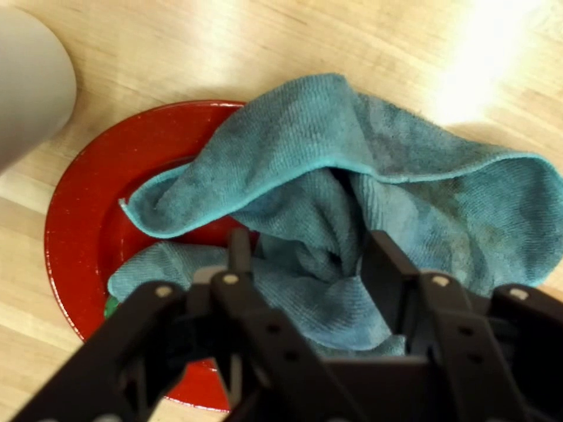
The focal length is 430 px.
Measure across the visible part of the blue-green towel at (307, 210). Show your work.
True size ≈ 25.5 cm
Opposite edges: (147, 181), (561, 258)
Size in the image = sqrt((561 - 147)^2 + (258 - 181)^2) = 421 px
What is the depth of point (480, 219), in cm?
26.2
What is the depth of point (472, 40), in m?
0.240
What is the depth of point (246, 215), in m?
0.252
